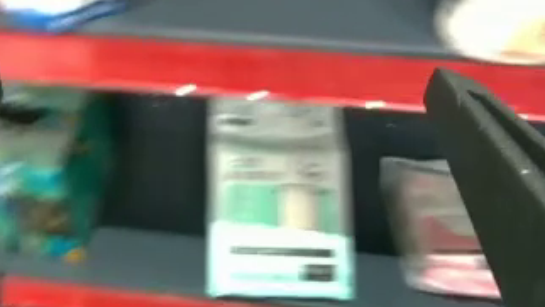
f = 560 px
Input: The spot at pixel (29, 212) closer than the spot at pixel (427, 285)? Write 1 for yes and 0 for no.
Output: 1
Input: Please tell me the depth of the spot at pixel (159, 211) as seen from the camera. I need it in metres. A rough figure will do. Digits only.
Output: 0.76
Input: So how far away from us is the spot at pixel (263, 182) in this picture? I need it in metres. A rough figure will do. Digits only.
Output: 0.71
